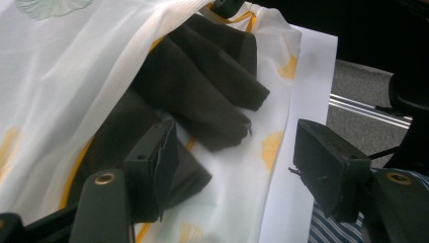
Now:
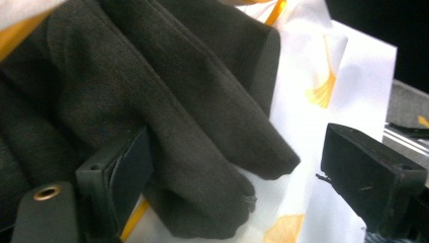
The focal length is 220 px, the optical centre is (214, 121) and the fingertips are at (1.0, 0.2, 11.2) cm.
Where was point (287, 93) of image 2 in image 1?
[265, 71]
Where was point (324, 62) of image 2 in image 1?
[286, 50]
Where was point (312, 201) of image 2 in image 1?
[287, 122]
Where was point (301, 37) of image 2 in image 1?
[269, 37]
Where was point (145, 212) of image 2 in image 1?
[192, 143]
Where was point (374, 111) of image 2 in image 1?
[324, 80]
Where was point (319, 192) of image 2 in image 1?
[291, 116]
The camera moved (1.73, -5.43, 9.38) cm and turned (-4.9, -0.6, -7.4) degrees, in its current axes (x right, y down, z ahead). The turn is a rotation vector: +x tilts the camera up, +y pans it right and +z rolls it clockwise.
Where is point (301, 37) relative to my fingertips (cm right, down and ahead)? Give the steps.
Same point in image 1: (269, 37)
Lens distortion: small
Without the rotation = (269, 37) rotated by (4.9, 0.6, 7.4) degrees = (286, 23)
Parallax in x = 286 - 301 = -15 px
Pixels from centre = 286 - 214 = 72 px
Depth = (focal length * move right - pixels from centre * move ahead) / parallax = (220 * 1.73 - 72 * 9.38) / (-15) = (380.6 - 675.36) / (-15) = -294.76 / (-15) = 19.7 cm
Right of the camera = (x - centre x) * depth / focal length = (301 - 214) * 19.7 / 220 = 7.8 cm
Down from the camera = (y - centre y) * depth / focal length = (37 - 121) * 19.7 / 220 = -7.5 cm
From the fingertips = (right, down, depth) - fingertips = (7.8, -7.5, 19.7) - (1.0, 0.2, 11.2) = (6.8, -7.7, 8.5) cm
Between the fingers? no
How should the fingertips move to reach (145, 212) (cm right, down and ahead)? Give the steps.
Same point in image 1: (192, 143)
Lens distortion: small
Without the rotation = (192, 143) rotated by (4.9, 0.6, 7.4) degrees = (193, 121)
Parallax in y = 121 - 212 = -91 px
Pixels from centre = 121 - 121 = 0 px
Depth = (focal length * move down - pixels from centre * move ahead) / parallax = (220 * (-5.43) - 0 * 9.38) / (-91) = (-1194.6 - 0) / (-91) = -1194.6 / (-91) = 13.1 cm
Right of the camera = (x - centre x) * depth / focal length = (145 - 214) * 13.1 / 220 = -4.1 cm
Down from the camera = (y - centre y) * depth / focal length = (212 - 121) * 13.1 / 220 = 5.4 cm
From the fingertips = (right, down, depth) - fingertips = (-4.1, 5.4, 13.1) - (1.0, 0.2, 11.2) = (-5.1, 5.2, 1.9) cm
Between the fingers? no
